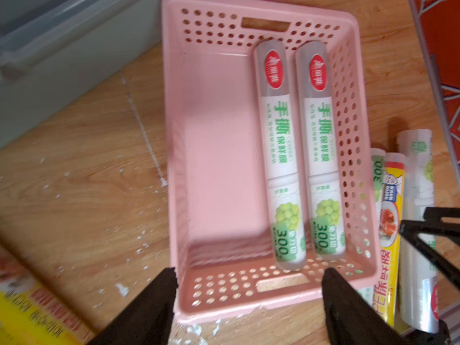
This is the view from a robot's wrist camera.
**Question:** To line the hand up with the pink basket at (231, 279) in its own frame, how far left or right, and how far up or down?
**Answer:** It's 2.0 cm to the left and 15.0 cm down in the gripper's frame.

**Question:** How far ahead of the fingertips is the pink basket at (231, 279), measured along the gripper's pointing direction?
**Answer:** That'd be 10.2 cm.

